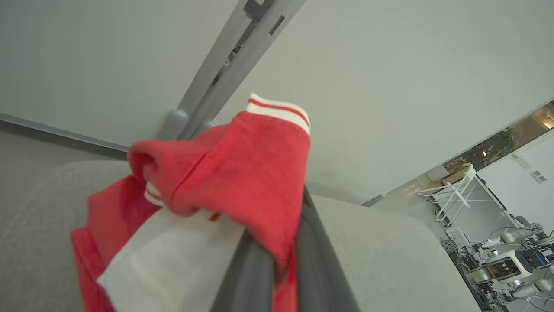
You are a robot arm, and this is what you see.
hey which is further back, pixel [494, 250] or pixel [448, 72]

pixel [494, 250]

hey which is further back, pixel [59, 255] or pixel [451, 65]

pixel [451, 65]

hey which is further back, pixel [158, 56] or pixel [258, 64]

pixel [258, 64]

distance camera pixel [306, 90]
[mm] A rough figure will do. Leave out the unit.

489

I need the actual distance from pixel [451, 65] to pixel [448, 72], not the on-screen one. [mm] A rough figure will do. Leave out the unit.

18

